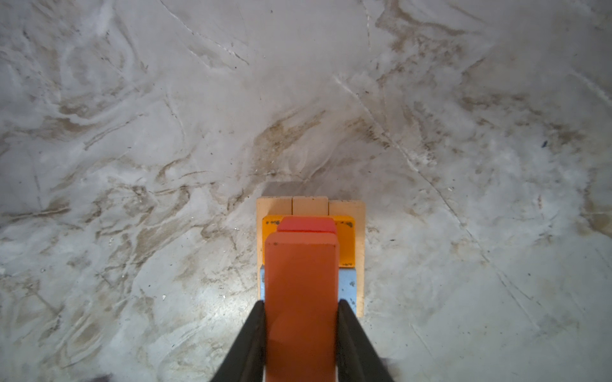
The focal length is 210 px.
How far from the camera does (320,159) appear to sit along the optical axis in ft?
0.52

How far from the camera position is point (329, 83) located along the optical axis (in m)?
0.15

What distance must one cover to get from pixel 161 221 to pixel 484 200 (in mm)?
241

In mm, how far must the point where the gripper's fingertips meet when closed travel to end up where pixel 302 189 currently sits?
83

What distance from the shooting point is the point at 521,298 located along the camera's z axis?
0.512 ft

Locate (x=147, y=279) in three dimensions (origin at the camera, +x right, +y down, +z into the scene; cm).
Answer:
(-12.2, 6.7, 17.1)

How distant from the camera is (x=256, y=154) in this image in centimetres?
16.1

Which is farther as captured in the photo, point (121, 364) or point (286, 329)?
point (121, 364)

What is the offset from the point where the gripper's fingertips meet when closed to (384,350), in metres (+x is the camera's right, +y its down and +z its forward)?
(0.064, 0.065, 0.070)

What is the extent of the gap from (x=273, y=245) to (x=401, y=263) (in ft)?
0.39

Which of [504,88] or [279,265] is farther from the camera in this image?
[504,88]

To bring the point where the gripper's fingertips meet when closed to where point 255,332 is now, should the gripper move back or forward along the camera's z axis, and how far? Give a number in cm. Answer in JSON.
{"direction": "back", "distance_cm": 2.0}

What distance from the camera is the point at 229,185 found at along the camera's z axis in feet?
0.54

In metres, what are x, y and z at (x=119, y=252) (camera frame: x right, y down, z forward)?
(-0.145, 0.047, 0.171)

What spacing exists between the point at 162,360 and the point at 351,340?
185mm

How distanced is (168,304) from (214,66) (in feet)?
0.58

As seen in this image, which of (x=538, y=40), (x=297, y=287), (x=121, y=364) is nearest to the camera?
(x=297, y=287)

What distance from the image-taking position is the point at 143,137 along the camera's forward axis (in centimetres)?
16.4

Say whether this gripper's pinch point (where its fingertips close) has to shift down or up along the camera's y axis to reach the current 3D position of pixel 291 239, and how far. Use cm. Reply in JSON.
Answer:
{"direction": "up", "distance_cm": 3.1}

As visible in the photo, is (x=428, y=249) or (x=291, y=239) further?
(x=428, y=249)

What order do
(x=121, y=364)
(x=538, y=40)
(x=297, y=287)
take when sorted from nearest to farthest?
(x=297, y=287), (x=538, y=40), (x=121, y=364)

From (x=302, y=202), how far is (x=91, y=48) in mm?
193

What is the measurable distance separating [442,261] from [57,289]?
0.30 metres

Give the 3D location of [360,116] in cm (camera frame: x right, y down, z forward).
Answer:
(4.2, -4.9, 15.5)

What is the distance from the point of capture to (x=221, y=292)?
168 mm

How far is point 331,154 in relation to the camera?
158mm

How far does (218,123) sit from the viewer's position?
16.1 centimetres
